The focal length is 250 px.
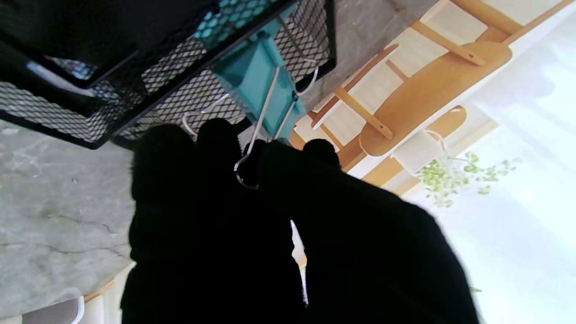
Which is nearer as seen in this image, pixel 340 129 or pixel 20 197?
pixel 20 197

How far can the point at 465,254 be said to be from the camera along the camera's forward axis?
22.7 centimetres

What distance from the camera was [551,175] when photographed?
0.677ft

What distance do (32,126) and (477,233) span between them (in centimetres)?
33.9

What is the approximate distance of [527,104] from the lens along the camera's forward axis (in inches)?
9.08

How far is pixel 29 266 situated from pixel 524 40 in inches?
24.77

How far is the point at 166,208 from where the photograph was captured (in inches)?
2.78

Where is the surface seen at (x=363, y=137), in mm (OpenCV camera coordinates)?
(106, -35, 319)

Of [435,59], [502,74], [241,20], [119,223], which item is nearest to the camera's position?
[241,20]

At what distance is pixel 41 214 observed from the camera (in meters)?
0.243

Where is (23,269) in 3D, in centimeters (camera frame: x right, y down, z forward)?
(-32.7, 13.3, 30.3)

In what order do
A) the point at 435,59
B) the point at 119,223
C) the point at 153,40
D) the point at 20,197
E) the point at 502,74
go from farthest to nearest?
the point at 119,223
the point at 435,59
the point at 502,74
the point at 20,197
the point at 153,40

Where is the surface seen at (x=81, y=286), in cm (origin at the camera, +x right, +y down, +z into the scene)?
(-36.8, 22.5, 44.5)

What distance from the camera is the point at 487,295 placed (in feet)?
0.689

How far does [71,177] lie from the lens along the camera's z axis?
225mm

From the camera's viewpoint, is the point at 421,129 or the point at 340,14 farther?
the point at 421,129

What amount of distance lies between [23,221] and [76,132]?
0.561ft

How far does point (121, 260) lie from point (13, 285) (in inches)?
5.68

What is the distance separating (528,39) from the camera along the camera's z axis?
0.247m

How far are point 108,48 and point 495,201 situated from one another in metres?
0.332

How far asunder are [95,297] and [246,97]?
0.632m

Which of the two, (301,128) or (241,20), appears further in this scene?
(301,128)

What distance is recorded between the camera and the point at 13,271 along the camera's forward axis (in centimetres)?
29.4
